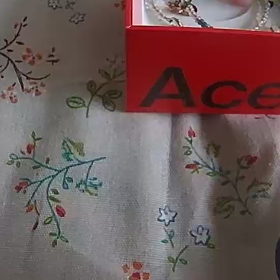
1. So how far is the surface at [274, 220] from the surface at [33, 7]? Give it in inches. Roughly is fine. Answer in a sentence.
Measured point to point, the surface at [274, 220] and the surface at [33, 7] are 7 inches apart.
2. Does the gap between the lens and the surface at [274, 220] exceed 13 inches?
No
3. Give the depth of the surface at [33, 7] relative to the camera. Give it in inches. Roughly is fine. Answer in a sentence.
The camera is separated from the surface at [33, 7] by 8 inches.
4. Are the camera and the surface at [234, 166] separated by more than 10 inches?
No
